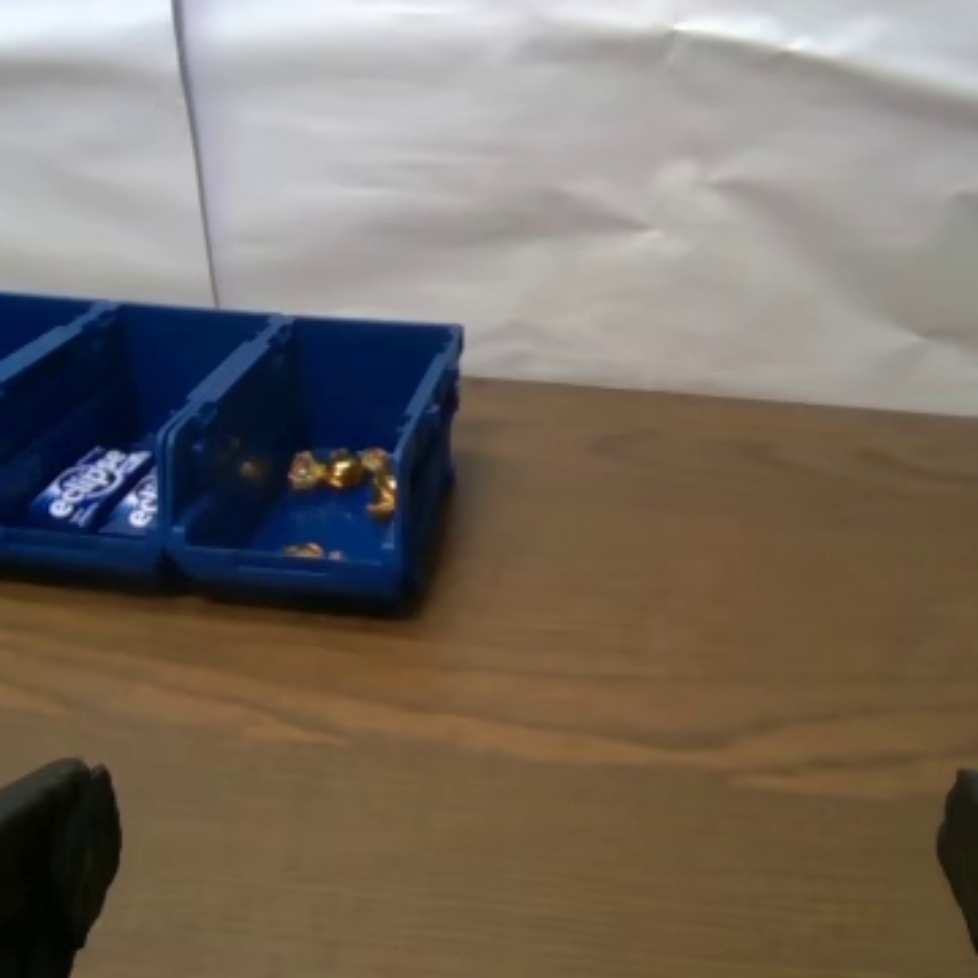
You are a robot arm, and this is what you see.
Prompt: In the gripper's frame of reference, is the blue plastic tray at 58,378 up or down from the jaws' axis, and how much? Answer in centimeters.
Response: The TCP, moving up or down in the gripper frame to center on the blue plastic tray at 58,378, needs to go 8.1 cm down.

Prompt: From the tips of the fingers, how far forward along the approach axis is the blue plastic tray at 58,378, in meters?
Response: About 0.331 m, forward only.

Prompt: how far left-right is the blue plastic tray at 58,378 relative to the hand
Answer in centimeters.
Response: For the blue plastic tray at 58,378: 24.1 cm left.

